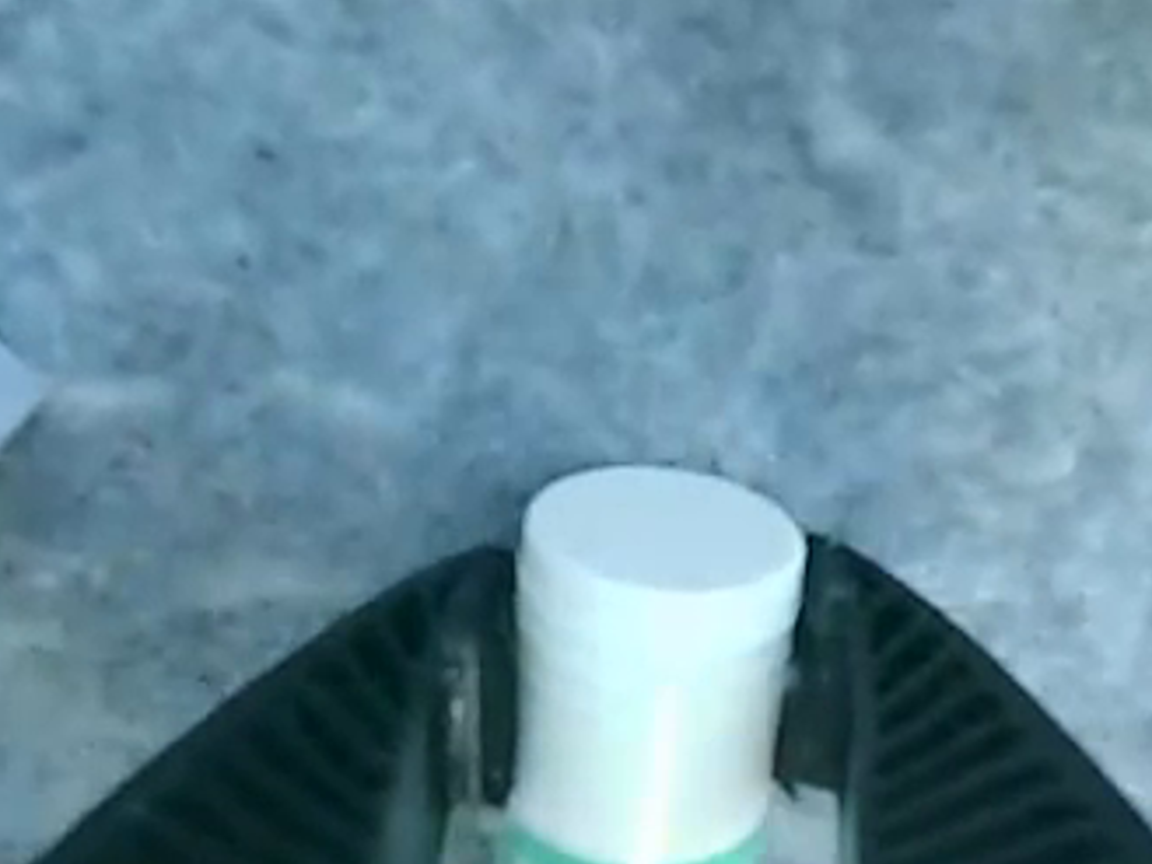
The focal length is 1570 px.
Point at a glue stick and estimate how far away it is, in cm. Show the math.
Position in the image: (656, 599)
Endpoints: (513, 795), (761, 816)
Apparent span = sqrt((761 - 513)**2 + (816 - 795)**2) = 249 px
Physical span ~ 1.8 cm
Distance = focal length * physical span / apparent span = 1570 * 1.8 / 249 = 11.3 cm
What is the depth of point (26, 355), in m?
0.116
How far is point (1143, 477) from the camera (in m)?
0.119
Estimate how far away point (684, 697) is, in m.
0.106
